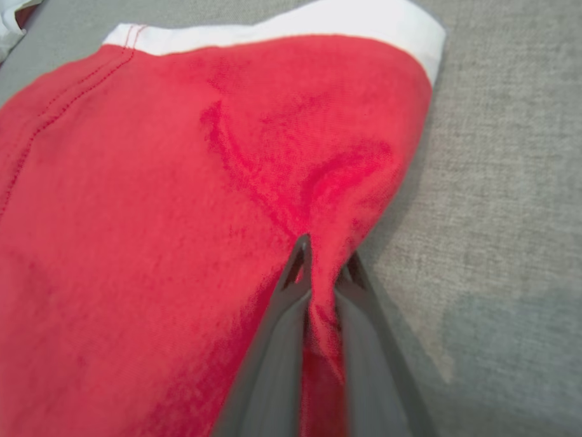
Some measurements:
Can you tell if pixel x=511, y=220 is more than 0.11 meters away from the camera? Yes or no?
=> No
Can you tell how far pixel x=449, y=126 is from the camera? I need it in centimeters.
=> 9 centimeters
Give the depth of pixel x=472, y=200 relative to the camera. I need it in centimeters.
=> 8 centimeters
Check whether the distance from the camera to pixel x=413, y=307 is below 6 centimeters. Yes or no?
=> No
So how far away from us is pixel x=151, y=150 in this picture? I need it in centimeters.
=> 15 centimeters
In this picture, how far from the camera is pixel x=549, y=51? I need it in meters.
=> 0.08 meters
